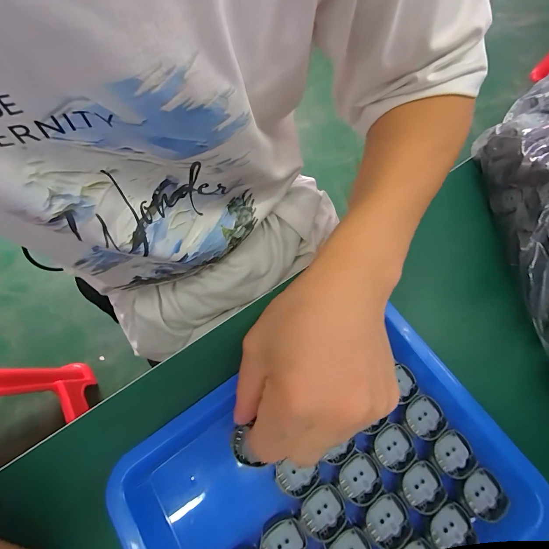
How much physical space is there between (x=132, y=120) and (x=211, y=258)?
147 mm

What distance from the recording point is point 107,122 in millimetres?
172

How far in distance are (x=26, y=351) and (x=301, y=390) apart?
1.08 metres

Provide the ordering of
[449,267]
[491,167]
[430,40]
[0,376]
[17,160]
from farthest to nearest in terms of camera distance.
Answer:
1. [0,376]
2. [449,267]
3. [491,167]
4. [430,40]
5. [17,160]

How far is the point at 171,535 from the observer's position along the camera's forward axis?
0.583 feet

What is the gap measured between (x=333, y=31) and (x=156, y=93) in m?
0.13

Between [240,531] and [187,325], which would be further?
[187,325]

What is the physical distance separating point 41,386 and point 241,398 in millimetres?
758

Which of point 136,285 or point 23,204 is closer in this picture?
point 23,204

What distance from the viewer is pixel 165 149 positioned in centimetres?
19.8

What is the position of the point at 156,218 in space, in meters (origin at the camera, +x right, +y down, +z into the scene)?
(-0.098, -0.046, 0.247)

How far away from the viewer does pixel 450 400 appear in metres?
0.20

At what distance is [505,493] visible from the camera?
0.18 meters

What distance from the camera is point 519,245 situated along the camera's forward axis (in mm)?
242

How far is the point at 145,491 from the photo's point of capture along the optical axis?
181 millimetres

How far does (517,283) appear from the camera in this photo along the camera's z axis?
0.799 feet

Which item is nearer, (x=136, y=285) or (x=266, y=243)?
(x=136, y=285)

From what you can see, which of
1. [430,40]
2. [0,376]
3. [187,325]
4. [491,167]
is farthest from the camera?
[0,376]

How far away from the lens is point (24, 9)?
11.7cm

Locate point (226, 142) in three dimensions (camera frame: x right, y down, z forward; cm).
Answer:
(-3.3, -9.1, 20.5)

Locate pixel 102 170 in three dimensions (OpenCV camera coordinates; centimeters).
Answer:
(-11.8, -7.1, 20.3)

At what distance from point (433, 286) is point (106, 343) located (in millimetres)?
914

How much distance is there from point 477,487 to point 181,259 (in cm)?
27.4
